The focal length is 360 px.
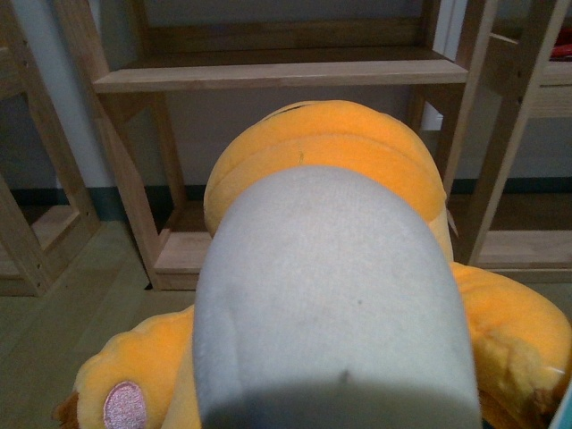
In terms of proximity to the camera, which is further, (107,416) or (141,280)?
(141,280)

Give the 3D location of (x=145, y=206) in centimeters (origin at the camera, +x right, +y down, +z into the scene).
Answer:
(-31.0, -2.5, 78.0)

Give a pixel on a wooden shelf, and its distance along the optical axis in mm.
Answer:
(269, 75), 556 mm

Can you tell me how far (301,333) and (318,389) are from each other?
10 mm

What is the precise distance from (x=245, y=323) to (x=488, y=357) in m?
0.06

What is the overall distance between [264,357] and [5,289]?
1015 mm

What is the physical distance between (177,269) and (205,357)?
0.77 metres

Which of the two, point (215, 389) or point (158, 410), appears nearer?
point (215, 389)

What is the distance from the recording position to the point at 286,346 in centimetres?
6.9

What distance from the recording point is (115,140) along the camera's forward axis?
653mm

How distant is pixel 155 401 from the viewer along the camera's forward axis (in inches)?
4.16

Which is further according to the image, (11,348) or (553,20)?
(11,348)

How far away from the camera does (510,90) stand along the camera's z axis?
575 mm

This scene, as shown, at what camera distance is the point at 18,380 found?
0.66 m

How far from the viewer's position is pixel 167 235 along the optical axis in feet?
2.96

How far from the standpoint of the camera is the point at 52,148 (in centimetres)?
90.1

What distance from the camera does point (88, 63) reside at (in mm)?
584

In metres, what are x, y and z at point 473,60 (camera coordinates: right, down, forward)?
(0.287, -0.243, 0.542)

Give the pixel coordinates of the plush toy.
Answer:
[331, 152]
